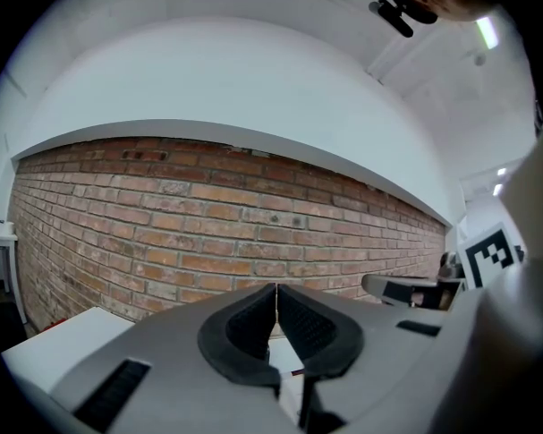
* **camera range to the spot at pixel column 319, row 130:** 41.3 cm
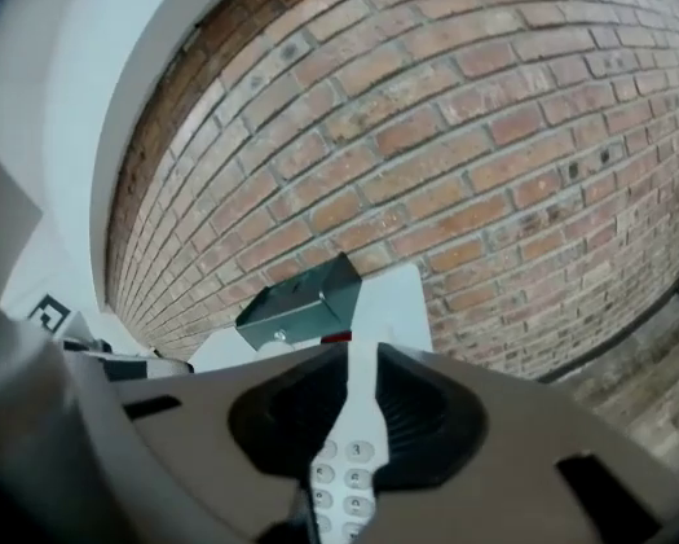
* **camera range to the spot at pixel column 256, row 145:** 32.7 cm
